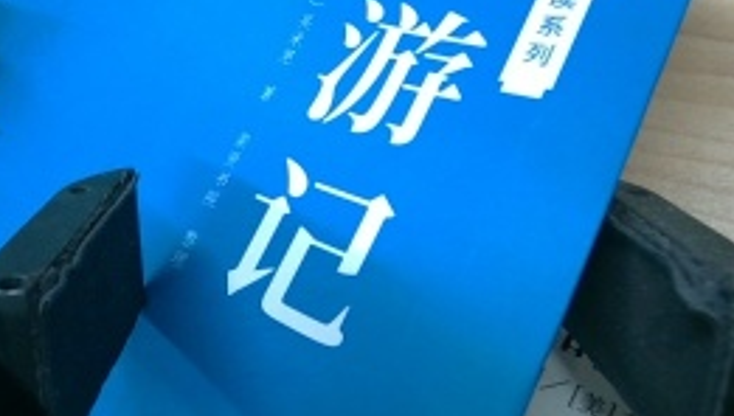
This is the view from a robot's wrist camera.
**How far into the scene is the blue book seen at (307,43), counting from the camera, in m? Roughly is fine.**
Roughly 0.11 metres from the viewpoint.

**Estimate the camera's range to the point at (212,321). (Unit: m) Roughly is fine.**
The depth is 0.09 metres.

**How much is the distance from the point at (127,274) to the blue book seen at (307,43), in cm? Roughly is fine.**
It comes to 6 centimetres.

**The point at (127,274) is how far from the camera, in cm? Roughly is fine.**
Close to 9 centimetres.

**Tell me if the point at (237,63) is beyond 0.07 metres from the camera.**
Yes

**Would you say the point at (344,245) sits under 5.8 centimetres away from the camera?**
No

